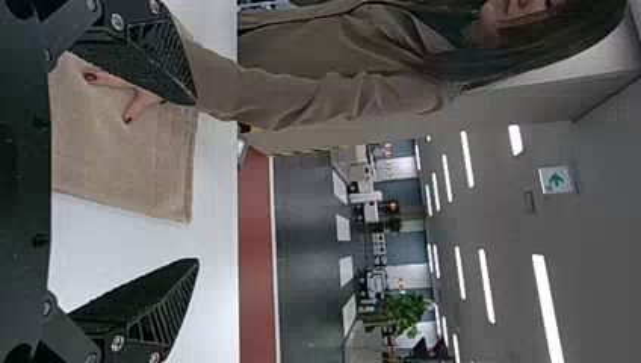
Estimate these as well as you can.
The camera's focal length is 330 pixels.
Who's farther from the camera here, pixel (396, 283) or pixel (431, 130)? pixel (396, 283)
Find the real distance, not the image one, between pixel (324, 230) and pixel (123, 223). Measure in cm. Round it. Spell it out. five hundred twenty-four centimetres
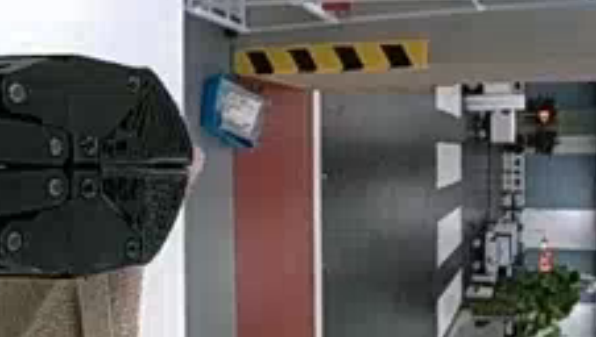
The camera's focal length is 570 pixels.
Who's farther from the camera here, pixel (486, 330) or pixel (299, 132)? pixel (486, 330)
Find the real distance, not the image one, between pixel (486, 330) and pixel (460, 148). Measure in cm. Round it. Spell it out. three hundred thirty-six centimetres
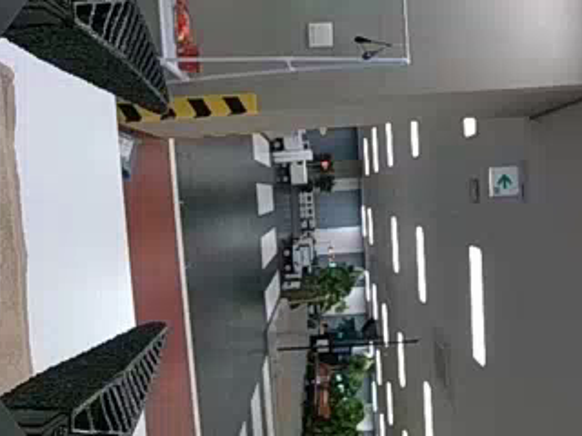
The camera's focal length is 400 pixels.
Who's farther from the camera here, pixel (219, 235) or pixel (301, 99)? pixel (219, 235)
Find the real distance, not the image one, between pixel (222, 286) and pixel (213, 364). Measure in cm. Round it. Spell it out. eighty-three centimetres
